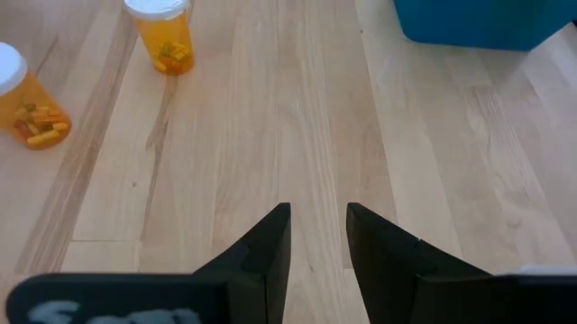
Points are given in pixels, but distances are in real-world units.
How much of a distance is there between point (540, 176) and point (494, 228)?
79 mm

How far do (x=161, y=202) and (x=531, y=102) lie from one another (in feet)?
1.23

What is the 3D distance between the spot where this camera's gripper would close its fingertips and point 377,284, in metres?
0.04

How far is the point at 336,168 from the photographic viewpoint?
0.24m

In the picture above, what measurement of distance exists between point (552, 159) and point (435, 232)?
15.3 centimetres

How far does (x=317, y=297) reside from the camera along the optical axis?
0.636 feet

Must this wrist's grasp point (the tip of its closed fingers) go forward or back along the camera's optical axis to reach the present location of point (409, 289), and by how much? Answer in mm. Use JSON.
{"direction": "back", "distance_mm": 49}

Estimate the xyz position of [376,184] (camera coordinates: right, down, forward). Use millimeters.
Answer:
(70, 18, 239)

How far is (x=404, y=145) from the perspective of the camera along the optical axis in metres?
0.26

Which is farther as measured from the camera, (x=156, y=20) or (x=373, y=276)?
(x=156, y=20)

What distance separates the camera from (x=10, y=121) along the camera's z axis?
19.2cm

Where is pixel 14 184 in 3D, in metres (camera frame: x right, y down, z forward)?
(-0.197, 0.015, 0.206)

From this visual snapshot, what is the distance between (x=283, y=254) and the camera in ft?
0.26

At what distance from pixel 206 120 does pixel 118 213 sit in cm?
9.9

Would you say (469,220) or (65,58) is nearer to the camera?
(469,220)

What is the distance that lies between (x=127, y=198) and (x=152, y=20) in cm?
13.3

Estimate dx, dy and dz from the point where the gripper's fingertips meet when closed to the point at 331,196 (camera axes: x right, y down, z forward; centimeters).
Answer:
(2.2, 0.8, 12.0)

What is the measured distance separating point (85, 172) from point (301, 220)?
0.17 meters

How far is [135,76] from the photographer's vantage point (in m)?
0.26

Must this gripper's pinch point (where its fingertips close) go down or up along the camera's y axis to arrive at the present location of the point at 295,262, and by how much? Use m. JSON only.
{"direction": "down", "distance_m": 0.050}

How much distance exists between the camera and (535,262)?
222 mm

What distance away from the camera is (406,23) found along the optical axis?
1.060ft

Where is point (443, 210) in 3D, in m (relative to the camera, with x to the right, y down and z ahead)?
(0.123, 0.038, 0.234)

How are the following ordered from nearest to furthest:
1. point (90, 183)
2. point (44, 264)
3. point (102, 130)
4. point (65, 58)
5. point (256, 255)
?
point (256, 255)
point (44, 264)
point (90, 183)
point (102, 130)
point (65, 58)

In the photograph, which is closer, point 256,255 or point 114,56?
point 256,255

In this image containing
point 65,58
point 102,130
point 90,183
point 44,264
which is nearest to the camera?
point 44,264

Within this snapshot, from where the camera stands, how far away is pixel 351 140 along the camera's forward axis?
0.26 metres
